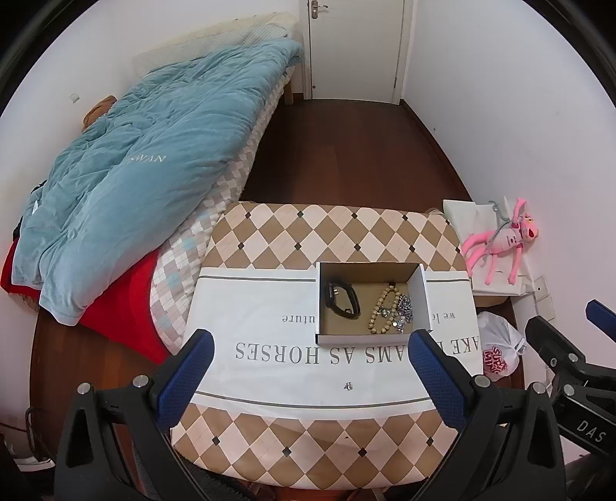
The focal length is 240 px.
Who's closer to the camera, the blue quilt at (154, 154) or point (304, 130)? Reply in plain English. Between the blue quilt at (154, 154) and point (304, 130), the one closer to the camera is the blue quilt at (154, 154).
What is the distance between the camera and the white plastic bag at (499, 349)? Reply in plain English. The white plastic bag at (499, 349) lies at roughly 59.0 centimetres from the camera.
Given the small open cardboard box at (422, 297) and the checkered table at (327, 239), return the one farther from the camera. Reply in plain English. Given the small open cardboard box at (422, 297) and the checkered table at (327, 239), the farther one from the lens is the checkered table.
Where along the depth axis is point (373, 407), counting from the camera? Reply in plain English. The camera is separated from point (373, 407) by 32.3 centimetres.
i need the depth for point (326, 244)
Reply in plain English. The range from the camera to point (326, 244) is 48.4 centimetres.
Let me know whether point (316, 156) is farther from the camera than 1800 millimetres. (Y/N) N
